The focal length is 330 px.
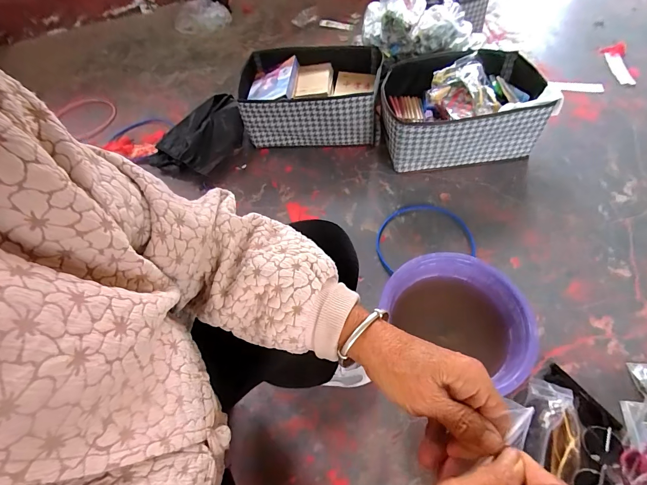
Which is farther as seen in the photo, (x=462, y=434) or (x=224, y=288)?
(x=224, y=288)

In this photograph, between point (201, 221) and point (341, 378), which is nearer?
point (201, 221)

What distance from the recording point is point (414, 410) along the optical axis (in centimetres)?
22.0

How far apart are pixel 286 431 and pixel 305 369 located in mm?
143

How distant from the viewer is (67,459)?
14.3 centimetres

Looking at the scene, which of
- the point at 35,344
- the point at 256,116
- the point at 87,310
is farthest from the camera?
the point at 256,116

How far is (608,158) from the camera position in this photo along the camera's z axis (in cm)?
101.4

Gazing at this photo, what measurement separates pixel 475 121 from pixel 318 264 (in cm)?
79.8

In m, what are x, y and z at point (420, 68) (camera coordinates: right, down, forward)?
(0.312, -0.560, 1.054)

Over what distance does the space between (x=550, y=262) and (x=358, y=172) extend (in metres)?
0.574

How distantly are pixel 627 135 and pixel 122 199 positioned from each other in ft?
4.707

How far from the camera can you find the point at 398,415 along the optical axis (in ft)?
2.127

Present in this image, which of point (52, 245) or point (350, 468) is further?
point (350, 468)

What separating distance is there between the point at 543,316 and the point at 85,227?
0.872 m

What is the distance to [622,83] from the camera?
1.282 meters

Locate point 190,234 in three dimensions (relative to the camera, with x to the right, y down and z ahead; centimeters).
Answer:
(-10.7, -0.6, 26.3)

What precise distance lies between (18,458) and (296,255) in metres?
0.193

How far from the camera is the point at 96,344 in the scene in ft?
0.521

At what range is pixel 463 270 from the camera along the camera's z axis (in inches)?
28.60

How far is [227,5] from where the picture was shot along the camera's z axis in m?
1.542

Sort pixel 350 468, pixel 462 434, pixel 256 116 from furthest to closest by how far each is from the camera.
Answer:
1. pixel 256 116
2. pixel 350 468
3. pixel 462 434

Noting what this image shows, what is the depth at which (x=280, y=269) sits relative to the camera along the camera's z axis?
271mm

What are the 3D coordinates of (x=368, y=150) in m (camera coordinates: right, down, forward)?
(0.146, -0.301, 1.071)
